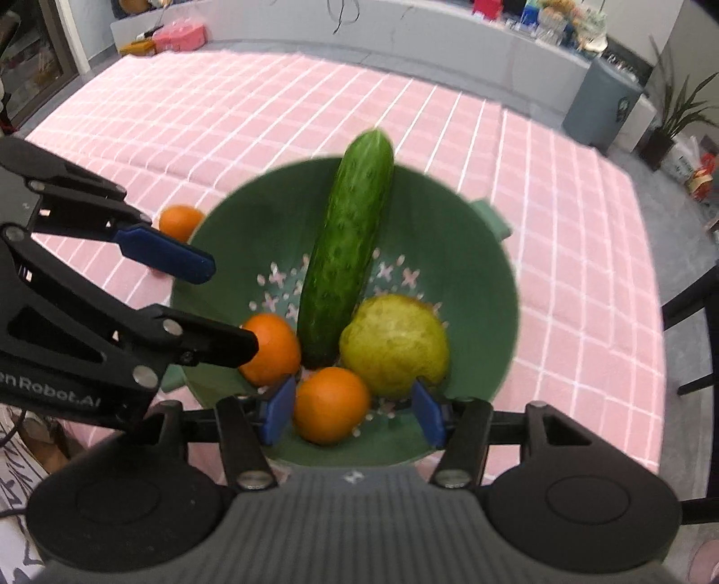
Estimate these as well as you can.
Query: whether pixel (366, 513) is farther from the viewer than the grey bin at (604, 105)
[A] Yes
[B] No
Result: B
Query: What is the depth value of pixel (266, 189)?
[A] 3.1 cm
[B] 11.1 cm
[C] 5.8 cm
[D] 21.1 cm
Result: D
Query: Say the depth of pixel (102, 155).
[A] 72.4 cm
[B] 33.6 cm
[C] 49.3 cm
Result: B
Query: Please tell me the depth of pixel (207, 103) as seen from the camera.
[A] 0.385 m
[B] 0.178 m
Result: A
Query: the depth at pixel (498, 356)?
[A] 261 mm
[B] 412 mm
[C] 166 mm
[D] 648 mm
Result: C
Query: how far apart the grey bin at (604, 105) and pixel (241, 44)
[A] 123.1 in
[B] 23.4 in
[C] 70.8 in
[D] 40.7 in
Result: C
